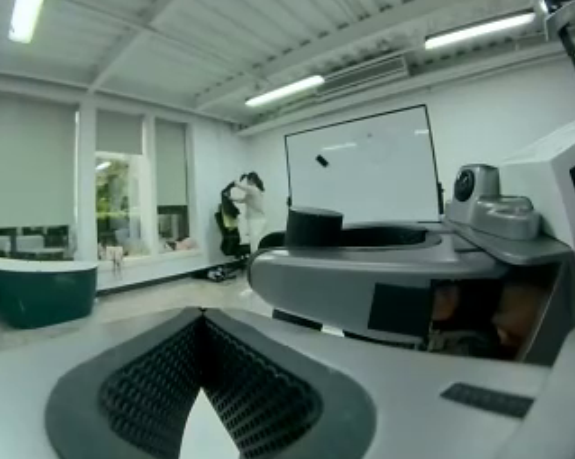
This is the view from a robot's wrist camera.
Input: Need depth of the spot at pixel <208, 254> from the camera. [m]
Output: 4.48
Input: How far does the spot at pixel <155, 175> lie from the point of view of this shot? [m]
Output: 3.63
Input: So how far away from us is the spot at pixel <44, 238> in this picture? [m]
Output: 2.43
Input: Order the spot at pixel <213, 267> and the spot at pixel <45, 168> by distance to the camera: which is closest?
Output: spot at pixel <45, 168>
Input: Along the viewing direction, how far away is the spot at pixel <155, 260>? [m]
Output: 3.65
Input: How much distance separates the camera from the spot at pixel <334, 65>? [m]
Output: 3.39
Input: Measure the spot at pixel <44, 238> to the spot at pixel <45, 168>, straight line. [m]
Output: 0.88
